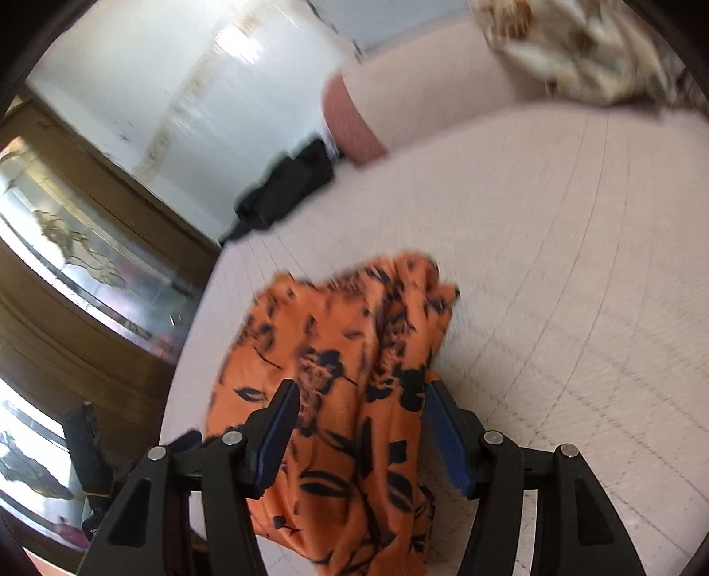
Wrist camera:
[request] I need to know if the spot at pixel x=545, y=356 is closer than 0.082 m to the camera. Answer yes or no.
[reply] no
[request] I need to know if the spot at pixel x=391, y=79 is closer than 0.7 m to the camera. Answer yes or no.
[reply] yes
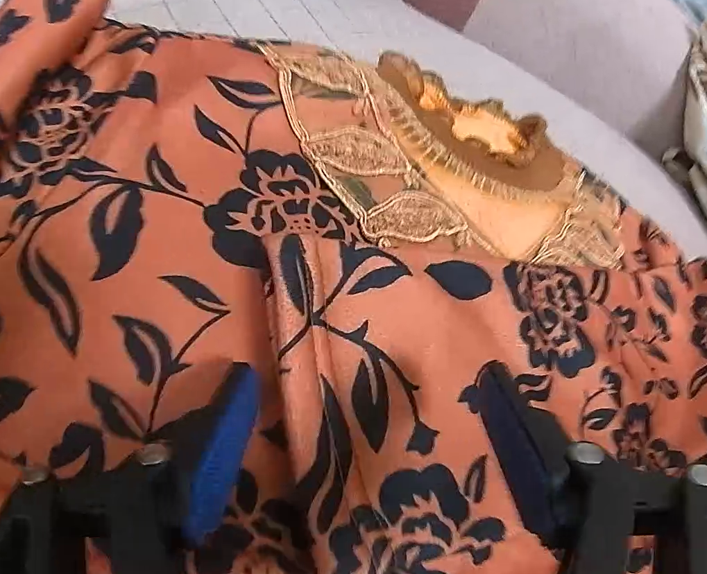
[request] I need to know if the spot at pixel x=286, y=459 is closer than 0.31 m to the camera. Answer yes or no.
[reply] yes
[request] I need to know if the spot at pixel x=636, y=362 is closer than 0.49 m to the camera. Answer yes or no.
[reply] yes
